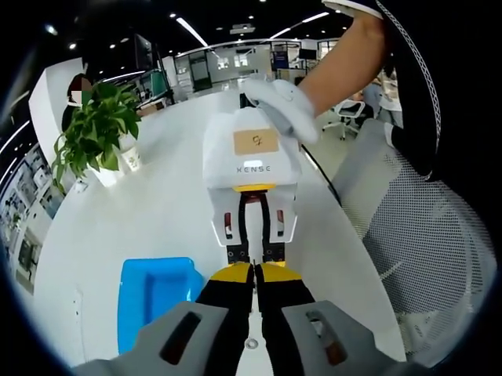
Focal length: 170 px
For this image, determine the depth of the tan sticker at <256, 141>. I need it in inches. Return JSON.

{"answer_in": 3.6}

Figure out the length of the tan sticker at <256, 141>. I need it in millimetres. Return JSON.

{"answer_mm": 25}

